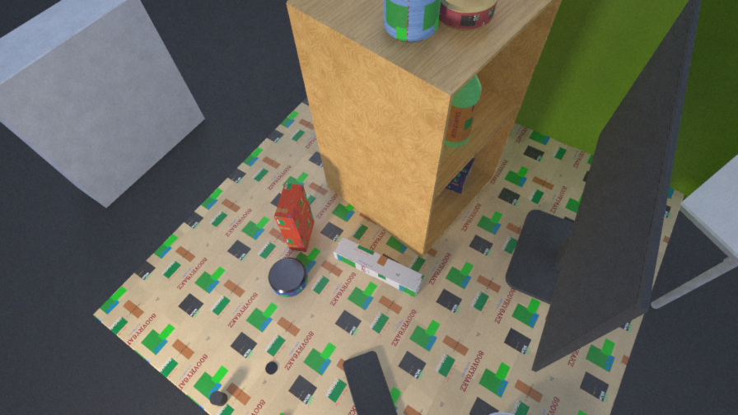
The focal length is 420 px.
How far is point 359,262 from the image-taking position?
93.6cm

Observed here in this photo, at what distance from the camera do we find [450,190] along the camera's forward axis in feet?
3.47

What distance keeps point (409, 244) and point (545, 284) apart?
1.022 ft

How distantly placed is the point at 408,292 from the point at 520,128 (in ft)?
1.91

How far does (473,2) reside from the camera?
1.866ft

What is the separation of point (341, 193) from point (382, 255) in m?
0.20

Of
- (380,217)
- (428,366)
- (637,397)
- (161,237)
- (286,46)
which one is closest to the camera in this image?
(428,366)

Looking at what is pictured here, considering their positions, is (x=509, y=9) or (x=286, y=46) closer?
(x=509, y=9)

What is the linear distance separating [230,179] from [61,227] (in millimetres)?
1245

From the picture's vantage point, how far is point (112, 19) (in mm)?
1523

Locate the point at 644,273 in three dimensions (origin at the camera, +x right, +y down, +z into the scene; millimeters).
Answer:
(289, 70, 436)

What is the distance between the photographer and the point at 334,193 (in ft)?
3.53

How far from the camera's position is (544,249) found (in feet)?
3.16

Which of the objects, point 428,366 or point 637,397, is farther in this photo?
point 637,397

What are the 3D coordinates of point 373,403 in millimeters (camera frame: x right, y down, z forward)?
(9, 383, 814)

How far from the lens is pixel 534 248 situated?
965mm

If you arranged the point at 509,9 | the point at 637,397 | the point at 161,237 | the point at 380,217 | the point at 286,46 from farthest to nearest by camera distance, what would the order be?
the point at 286,46 → the point at 161,237 → the point at 637,397 → the point at 380,217 → the point at 509,9

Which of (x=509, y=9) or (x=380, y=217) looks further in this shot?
(x=380, y=217)

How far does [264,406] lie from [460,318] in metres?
0.44

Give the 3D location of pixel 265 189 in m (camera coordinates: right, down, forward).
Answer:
(-0.271, -0.046, 1.088)

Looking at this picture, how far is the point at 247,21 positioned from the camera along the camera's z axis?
2.54 metres

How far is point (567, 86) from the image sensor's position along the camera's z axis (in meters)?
1.00

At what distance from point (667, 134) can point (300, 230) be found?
67.1 cm
